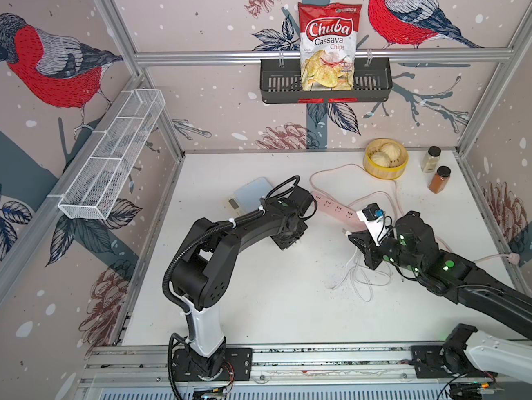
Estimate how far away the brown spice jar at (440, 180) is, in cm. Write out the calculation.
True size ≈ 11.4 cm
Edges: (432, 193), (447, 166)
Size in the image = √((447 - 432)² + (193 - 166)²) = 31 px
Focal length ≈ 300 px
Depth = focal length · true size / size in the image = 300 · 11.4 / 31 = 110.3 cm
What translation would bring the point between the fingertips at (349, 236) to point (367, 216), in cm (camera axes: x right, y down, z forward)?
2.5, -6.7, -10.3
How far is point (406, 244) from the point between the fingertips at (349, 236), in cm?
19.8
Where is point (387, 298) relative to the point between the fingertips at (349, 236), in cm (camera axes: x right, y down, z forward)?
12.4, 19.7, 8.6
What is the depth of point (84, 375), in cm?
74.0
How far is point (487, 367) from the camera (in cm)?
60.2
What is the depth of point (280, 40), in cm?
95.1
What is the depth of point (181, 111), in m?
1.13
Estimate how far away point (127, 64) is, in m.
0.94
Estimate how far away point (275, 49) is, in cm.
97.0
